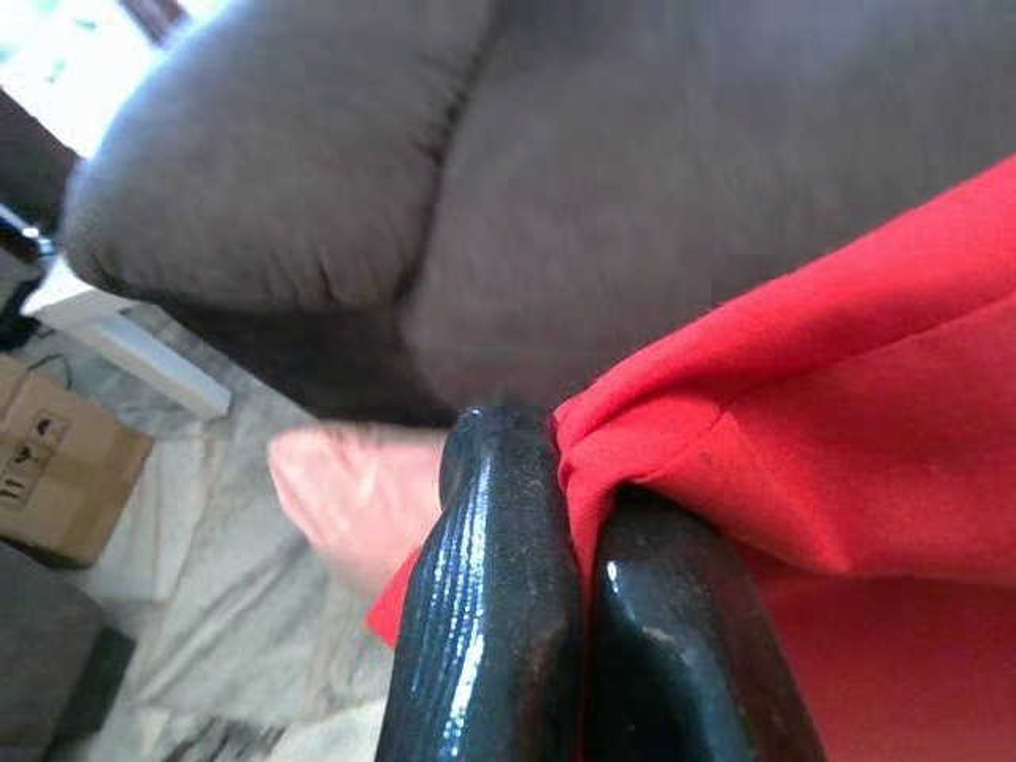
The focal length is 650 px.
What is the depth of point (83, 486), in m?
1.043
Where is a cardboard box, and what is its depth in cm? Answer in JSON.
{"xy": [72, 464], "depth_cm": 103.2}
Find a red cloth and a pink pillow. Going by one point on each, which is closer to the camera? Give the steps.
Red cloth: at (831, 416), depth ≈ 6.4 cm
Pink pillow: at (354, 483), depth ≈ 56.7 cm
Comparison: 6.4 < 56.7
Closer to the camera: red cloth
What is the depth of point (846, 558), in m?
0.064
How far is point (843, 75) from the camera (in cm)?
40.6
